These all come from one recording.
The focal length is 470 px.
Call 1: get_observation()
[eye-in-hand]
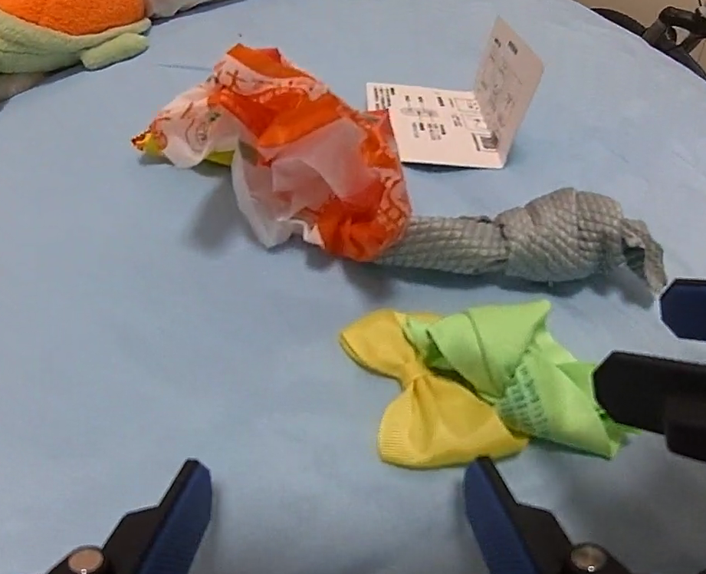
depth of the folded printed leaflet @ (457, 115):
26.3 centimeters
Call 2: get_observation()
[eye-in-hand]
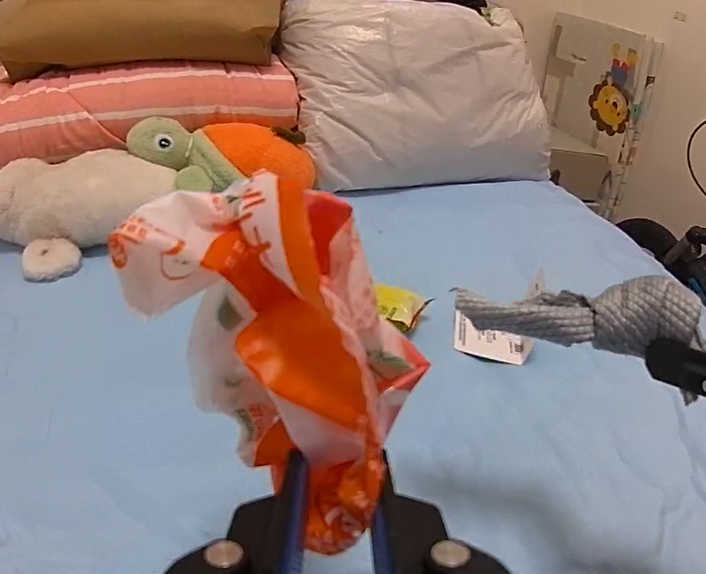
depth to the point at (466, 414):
35.9 centimeters
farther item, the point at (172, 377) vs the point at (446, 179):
the point at (446, 179)
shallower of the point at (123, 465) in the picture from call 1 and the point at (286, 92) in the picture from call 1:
the point at (123, 465) in the picture from call 1
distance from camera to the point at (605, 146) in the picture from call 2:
128.7 centimeters
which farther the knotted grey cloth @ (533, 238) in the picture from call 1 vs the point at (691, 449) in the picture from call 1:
the knotted grey cloth @ (533, 238) in the picture from call 1
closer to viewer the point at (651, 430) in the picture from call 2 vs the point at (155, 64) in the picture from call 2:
the point at (651, 430) in the picture from call 2
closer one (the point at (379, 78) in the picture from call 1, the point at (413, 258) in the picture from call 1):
the point at (413, 258) in the picture from call 1
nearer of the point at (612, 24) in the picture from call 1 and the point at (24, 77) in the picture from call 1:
the point at (24, 77) in the picture from call 1
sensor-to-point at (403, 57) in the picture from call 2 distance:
62.8 centimeters
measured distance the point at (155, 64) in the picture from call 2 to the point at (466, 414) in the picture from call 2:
60.4 centimeters
